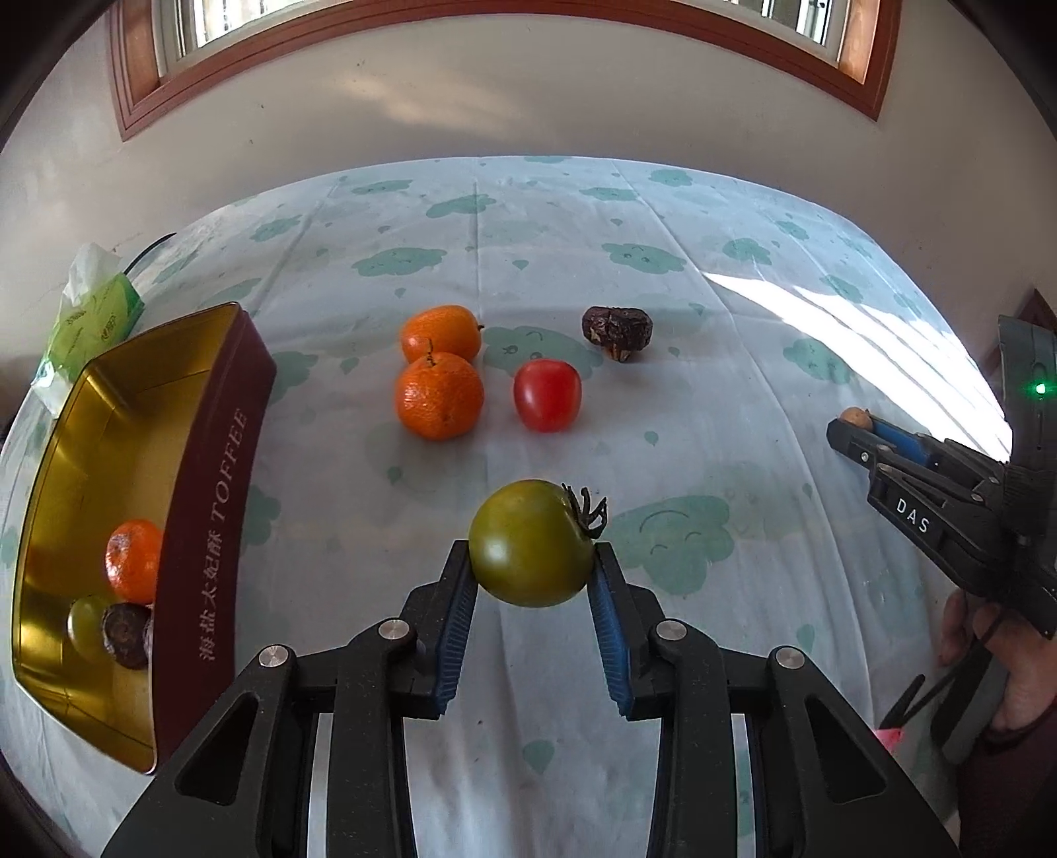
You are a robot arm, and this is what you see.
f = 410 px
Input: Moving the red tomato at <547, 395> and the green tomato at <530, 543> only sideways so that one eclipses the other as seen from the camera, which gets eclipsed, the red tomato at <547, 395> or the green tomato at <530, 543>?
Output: The red tomato.
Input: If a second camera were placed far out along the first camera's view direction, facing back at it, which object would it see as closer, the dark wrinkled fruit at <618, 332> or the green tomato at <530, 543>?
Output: The dark wrinkled fruit.
